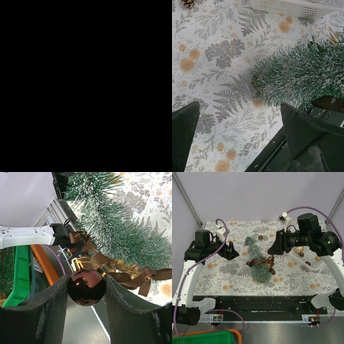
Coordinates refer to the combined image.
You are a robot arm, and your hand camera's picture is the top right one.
Tell me the gap between the fingertips and the cloth at x=186, y=32. Use centimeters.
Answer: 36.2 cm.
Which way to the tree at x=297, y=75 from the tool tip, left or right?
Answer: Right.
How far ahead of the fingertips, along the approach axis, is the tree at x=297, y=75 in centimeters?
Answer: 7.1 cm.
